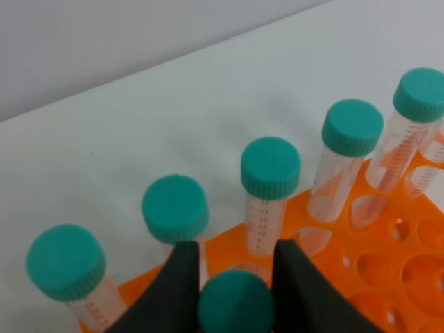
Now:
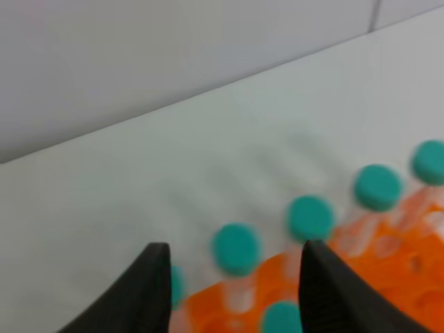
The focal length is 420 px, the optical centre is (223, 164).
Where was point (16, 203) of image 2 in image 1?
out of view
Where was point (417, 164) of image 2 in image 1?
[400, 95]
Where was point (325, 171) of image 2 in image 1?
[296, 134]
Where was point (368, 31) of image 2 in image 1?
out of view
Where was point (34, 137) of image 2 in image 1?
out of view
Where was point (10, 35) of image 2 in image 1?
out of view
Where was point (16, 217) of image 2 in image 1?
out of view
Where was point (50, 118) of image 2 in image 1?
out of view
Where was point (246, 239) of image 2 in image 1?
[183, 190]
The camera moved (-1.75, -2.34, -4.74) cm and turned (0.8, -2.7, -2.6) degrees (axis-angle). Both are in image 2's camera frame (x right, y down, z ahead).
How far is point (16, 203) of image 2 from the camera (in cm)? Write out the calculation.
Same point in image 1: out of view, so can't triangulate
Depth by eye ≈ 34.8 cm
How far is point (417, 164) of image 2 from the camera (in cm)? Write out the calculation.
Same point in image 1: (400, 95)
Lens distortion: small
With the camera's turn undone = (400, 95) rotated by (-0.8, 2.7, 2.6) degrees = (426, 108)
Shift in y = 108 - 164 = -56 px
Pixels from centre = 108 - 164 = -56 px
Depth = (focal length * move down - pixels from centre * move ahead) / shift = (420 * (-2.34) - (-56) * (-4.74)) / (-56) = (-982.8 - 265.44) / (-56) = -1248.24 / (-56) = 22.3 cm
